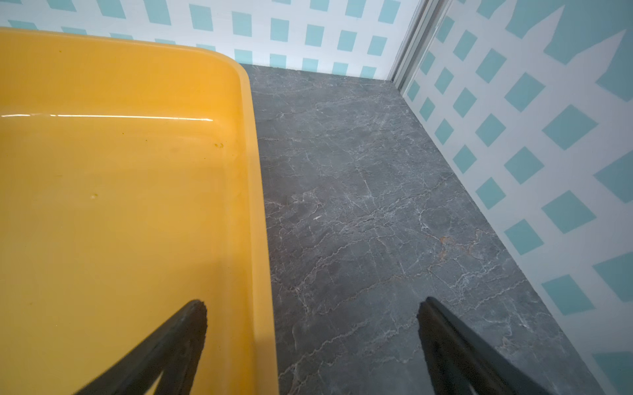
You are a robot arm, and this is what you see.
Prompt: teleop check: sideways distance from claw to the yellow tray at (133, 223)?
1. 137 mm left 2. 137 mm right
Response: 1. 137 mm left

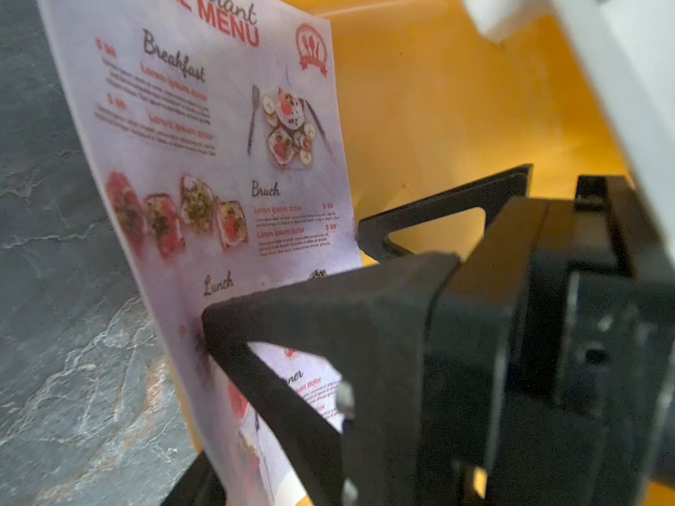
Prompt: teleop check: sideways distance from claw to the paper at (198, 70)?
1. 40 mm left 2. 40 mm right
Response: 1. 40 mm left

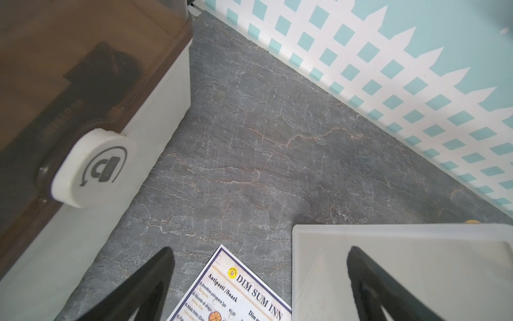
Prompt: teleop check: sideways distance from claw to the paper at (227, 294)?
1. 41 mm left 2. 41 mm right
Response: 1. 41 mm left

